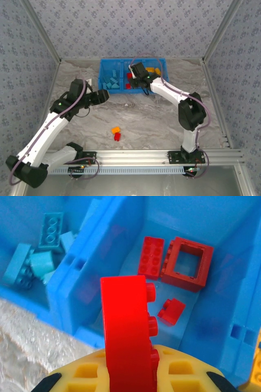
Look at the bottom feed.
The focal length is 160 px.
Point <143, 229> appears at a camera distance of 26.5 cm.
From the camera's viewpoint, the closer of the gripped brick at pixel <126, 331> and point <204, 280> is the gripped brick at pixel <126, 331>.
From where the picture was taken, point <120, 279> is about 6.5 cm away.
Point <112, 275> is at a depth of 22.3 cm.
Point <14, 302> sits 19.1 cm from the camera.
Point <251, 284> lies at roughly 13.4 cm from the camera.
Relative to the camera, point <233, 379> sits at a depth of 11.6 cm.
